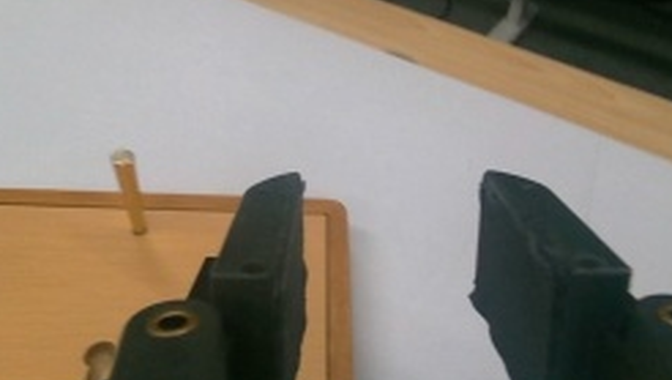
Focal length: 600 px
In this photo, does point x=310, y=25 lie less than 0.2 m from the point the shot was taken from? Write 1 for yes and 0 for no.
Answer: 0
Report the depth value at point x=468, y=190.
Answer: about 0.297 m
what depth is the board located at x=9, y=302 at
Answer: about 0.212 m
Report the depth value at point x=107, y=25.
Answer: about 0.381 m
